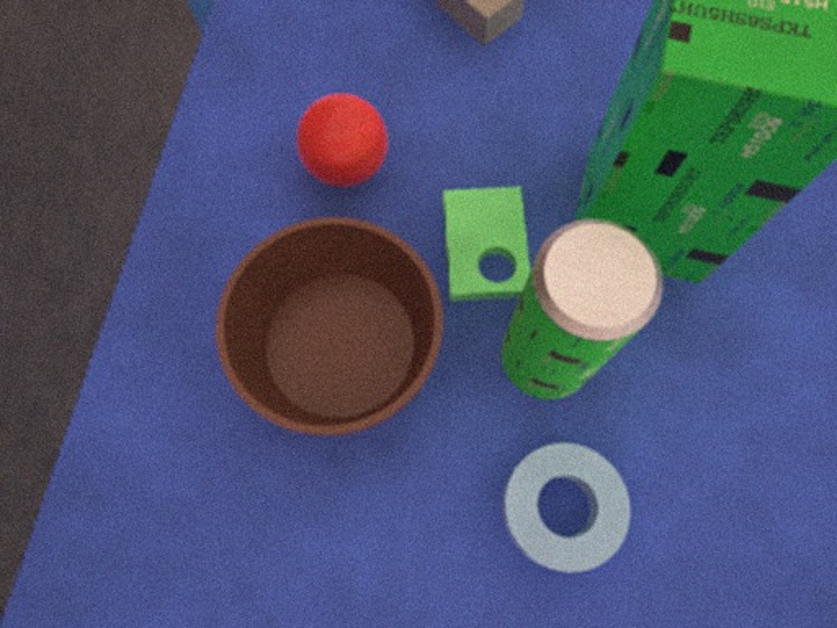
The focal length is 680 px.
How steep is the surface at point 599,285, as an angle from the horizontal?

Roughly 0°.

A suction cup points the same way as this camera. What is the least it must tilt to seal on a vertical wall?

Roughly 72°.

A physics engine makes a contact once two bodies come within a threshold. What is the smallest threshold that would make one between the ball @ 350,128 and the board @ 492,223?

Roughly 4.1 centimetres.

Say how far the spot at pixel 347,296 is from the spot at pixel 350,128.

Roughly 9.9 centimetres.

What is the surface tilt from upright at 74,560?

Roughly 90°.

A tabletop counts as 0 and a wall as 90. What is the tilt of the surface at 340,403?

Roughly 0°.

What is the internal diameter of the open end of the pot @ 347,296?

Roughly 11.2 centimetres.

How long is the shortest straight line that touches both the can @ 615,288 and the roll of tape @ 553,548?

Roughly 2.7 centimetres.

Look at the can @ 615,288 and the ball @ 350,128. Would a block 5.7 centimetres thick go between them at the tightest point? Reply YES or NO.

YES.

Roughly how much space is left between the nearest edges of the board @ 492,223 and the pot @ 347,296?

Roughly 1.8 centimetres.

